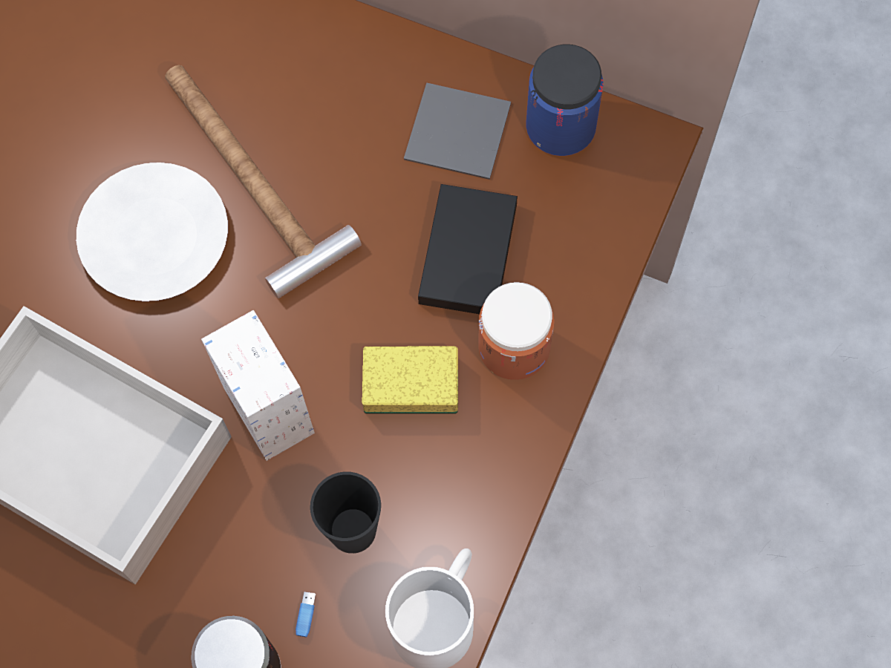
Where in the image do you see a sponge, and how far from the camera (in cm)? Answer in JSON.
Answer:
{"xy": [410, 380], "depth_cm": 163.9}

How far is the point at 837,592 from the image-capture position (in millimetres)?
2209

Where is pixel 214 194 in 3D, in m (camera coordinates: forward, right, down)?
(1.736, -0.259, -0.157)

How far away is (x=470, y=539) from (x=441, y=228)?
0.35 metres

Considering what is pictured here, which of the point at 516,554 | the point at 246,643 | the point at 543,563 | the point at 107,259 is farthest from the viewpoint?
the point at 543,563

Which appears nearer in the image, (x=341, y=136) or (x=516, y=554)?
(x=516, y=554)

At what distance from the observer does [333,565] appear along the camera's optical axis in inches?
63.21

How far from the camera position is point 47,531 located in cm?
162.0

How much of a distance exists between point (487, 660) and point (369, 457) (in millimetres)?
644

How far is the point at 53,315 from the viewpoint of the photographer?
5.600 feet

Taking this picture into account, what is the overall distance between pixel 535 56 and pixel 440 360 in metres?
0.48

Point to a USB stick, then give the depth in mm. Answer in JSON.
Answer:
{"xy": [305, 614], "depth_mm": 1580}

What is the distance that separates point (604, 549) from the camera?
2.23 m

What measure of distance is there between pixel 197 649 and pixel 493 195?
23.38 inches

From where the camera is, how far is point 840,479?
2268 millimetres

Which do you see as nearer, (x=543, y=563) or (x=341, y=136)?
(x=341, y=136)

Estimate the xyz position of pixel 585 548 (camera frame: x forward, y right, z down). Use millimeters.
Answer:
(2236, 202, 310)

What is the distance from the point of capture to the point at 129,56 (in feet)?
5.97

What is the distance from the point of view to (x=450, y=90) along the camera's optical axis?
1794 mm
